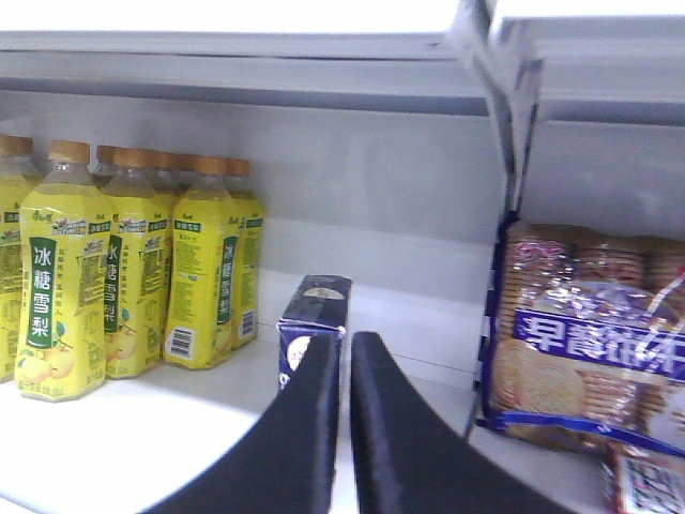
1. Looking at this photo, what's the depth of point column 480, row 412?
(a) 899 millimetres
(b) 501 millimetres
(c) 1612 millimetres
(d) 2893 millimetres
(b)
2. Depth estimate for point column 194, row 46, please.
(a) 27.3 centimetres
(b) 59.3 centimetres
(a)
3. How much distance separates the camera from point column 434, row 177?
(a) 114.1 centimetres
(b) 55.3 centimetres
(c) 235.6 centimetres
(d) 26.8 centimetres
(b)
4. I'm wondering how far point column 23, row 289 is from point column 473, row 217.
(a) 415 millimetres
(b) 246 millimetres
(a)
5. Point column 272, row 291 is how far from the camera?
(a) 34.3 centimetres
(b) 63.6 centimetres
(b)
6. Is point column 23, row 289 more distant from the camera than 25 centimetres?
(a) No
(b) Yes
(b)
